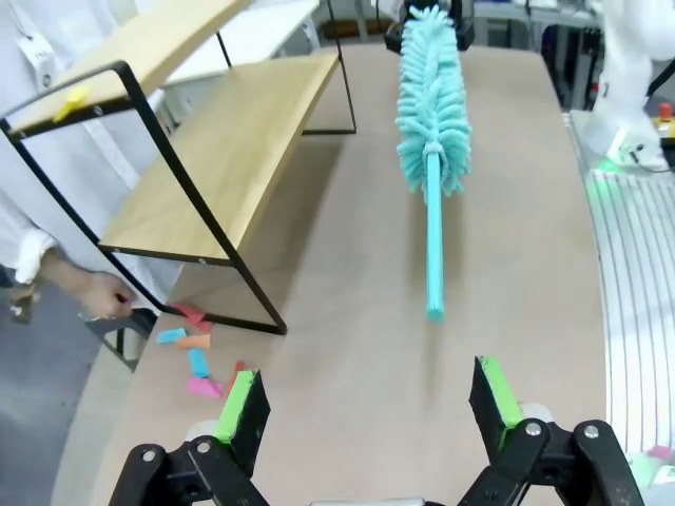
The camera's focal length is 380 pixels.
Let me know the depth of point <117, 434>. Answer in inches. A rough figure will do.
16
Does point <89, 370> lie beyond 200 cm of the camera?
Nope
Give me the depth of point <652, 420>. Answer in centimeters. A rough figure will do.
41
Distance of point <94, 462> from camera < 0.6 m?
Nope
